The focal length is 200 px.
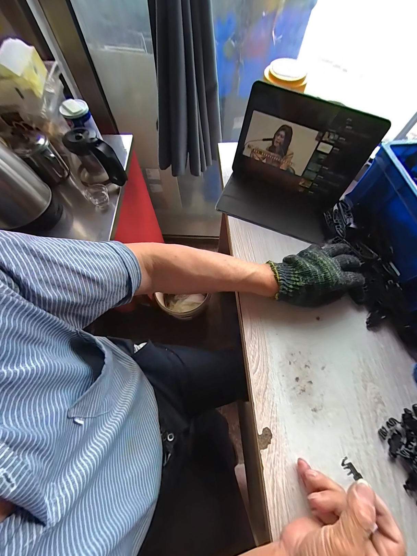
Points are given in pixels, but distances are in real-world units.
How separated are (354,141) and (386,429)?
0.485 m

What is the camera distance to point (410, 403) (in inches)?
12.32

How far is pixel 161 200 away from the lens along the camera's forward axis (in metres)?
1.249

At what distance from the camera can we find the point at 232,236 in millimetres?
435

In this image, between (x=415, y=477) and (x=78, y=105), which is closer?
(x=415, y=477)

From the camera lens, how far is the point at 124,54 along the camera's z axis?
67.1cm

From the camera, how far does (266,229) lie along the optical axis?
446 mm

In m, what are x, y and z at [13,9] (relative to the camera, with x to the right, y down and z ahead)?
(-0.383, -0.527, 0.396)

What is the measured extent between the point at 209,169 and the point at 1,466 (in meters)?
1.236

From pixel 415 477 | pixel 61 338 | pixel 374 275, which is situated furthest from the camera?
pixel 374 275

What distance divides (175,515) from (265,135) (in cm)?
80.1

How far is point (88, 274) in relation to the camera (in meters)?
0.236

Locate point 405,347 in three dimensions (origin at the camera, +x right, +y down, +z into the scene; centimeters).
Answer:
(33.8, 11.9, 34.7)

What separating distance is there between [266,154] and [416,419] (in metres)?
0.543

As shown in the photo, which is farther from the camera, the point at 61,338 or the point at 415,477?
the point at 415,477

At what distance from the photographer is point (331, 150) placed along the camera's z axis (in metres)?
0.399

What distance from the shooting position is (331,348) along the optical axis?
34.9 centimetres

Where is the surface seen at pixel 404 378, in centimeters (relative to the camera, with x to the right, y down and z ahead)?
(31.9, 16.3, 32.8)

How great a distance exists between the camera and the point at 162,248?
1.064 ft

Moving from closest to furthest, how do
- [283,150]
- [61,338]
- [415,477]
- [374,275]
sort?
1. [61,338]
2. [415,477]
3. [374,275]
4. [283,150]

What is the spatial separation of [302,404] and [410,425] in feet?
0.497

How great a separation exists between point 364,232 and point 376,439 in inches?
13.84

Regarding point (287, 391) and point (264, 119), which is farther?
point (264, 119)
